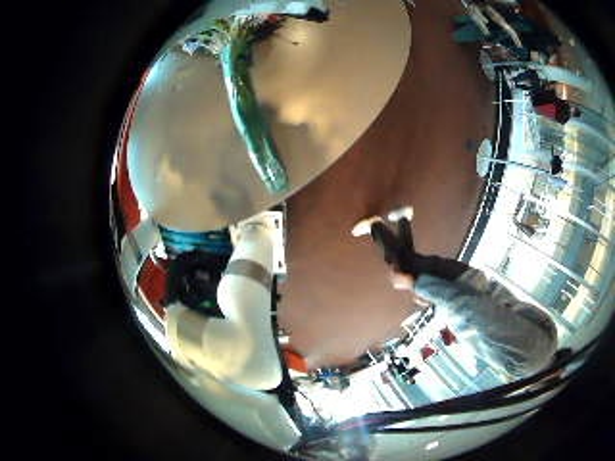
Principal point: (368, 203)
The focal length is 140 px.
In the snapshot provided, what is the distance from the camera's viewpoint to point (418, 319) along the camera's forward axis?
2.577m

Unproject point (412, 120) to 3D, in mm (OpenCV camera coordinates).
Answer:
(384, -743, 1152)

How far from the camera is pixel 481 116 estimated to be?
5.171 ft

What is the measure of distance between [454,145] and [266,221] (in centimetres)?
187.1

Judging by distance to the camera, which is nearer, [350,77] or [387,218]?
[350,77]

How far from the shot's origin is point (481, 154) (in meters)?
1.771

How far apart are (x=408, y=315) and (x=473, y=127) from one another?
373.1 centimetres

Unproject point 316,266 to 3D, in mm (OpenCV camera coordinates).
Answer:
(-497, 590, 1236)

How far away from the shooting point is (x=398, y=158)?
48.13 inches

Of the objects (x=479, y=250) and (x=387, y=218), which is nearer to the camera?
(x=387, y=218)

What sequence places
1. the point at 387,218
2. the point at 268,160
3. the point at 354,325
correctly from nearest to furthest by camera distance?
the point at 268,160, the point at 387,218, the point at 354,325

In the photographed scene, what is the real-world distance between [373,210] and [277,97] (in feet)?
3.811

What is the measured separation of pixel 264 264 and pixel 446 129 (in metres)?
1.800

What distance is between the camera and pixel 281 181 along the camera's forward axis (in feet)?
0.680

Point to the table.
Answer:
(337, 87)

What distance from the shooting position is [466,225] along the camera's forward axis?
2231 millimetres

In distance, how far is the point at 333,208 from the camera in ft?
3.711

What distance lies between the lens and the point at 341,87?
0.683 ft
